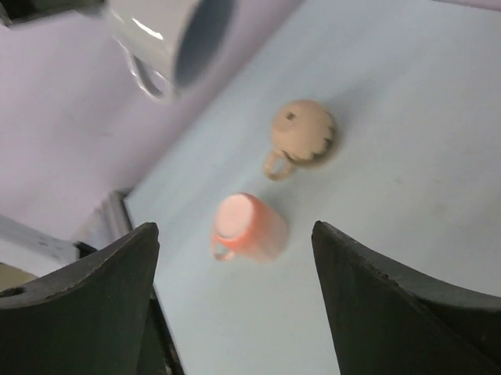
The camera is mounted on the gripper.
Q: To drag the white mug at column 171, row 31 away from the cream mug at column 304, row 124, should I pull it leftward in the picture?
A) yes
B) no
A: A
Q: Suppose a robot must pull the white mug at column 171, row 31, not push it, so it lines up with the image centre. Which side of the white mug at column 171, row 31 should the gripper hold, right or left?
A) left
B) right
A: B
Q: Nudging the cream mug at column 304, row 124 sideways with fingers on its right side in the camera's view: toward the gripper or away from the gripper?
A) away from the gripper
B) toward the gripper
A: B
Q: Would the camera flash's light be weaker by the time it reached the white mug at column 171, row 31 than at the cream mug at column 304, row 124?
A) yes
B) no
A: B
